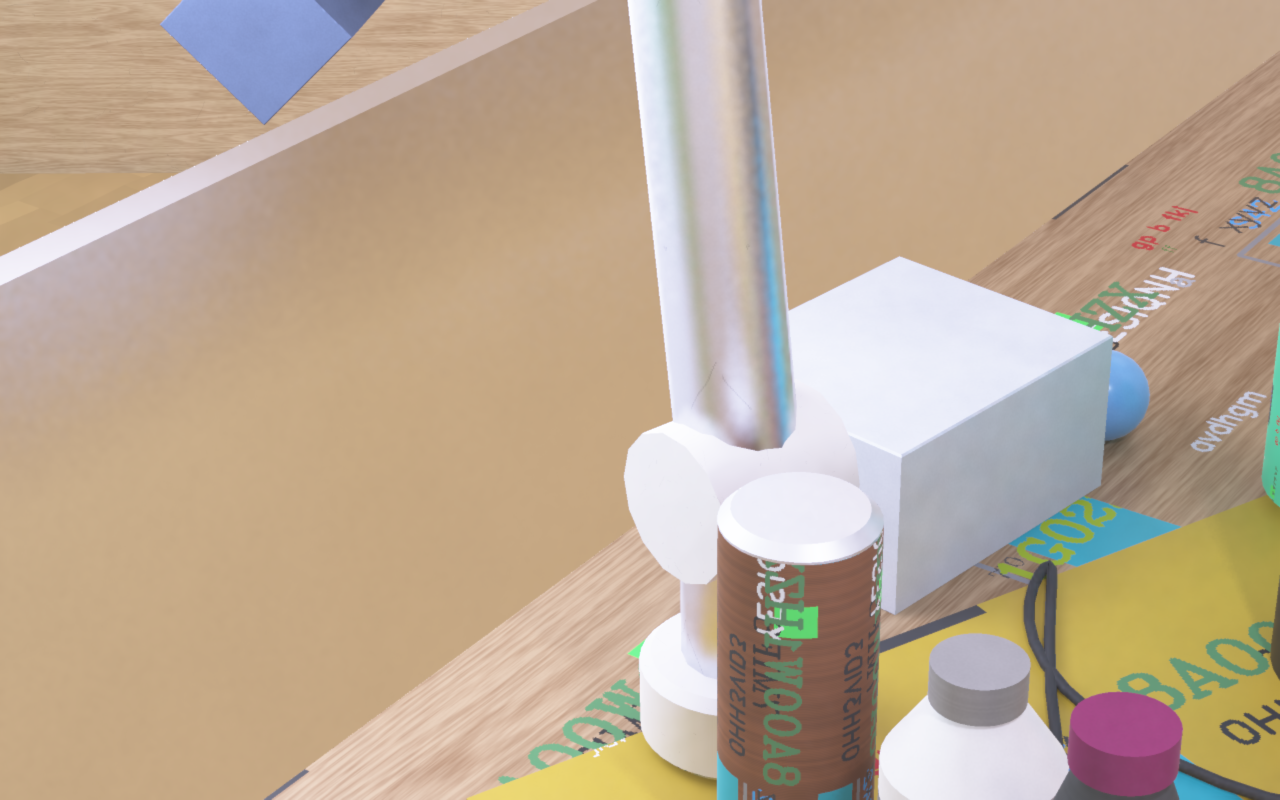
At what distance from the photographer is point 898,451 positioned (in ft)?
3.18

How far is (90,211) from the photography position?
3.32 metres

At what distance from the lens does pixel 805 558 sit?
0.79 m

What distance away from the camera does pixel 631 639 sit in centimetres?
99.0

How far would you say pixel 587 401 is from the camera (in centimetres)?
137.3

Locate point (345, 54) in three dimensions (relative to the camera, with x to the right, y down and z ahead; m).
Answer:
(-0.385, -0.452, 3.343)

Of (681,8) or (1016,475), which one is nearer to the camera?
(681,8)

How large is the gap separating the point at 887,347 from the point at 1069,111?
0.79 meters

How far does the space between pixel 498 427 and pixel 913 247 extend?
43.0 cm

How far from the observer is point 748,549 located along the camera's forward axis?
0.80 meters

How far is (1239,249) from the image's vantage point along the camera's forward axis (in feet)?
4.24

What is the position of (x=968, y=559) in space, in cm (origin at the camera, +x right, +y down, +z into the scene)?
(13.2, 6.4, 102.8)

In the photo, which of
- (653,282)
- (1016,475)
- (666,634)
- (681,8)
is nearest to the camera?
(681,8)

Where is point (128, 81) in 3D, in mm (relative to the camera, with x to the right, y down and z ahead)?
(-674, -420, 3367)

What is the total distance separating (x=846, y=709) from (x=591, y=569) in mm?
231

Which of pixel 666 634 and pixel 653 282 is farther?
pixel 653 282

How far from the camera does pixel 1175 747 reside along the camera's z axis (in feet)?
2.24

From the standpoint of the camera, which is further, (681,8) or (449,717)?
(449,717)

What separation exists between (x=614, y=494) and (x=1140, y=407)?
396mm

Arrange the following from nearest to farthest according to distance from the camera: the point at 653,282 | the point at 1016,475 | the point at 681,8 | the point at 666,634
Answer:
the point at 681,8 < the point at 666,634 < the point at 1016,475 < the point at 653,282

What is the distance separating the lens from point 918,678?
0.96m

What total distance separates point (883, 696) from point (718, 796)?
11.3 cm

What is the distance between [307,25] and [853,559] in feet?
1.17
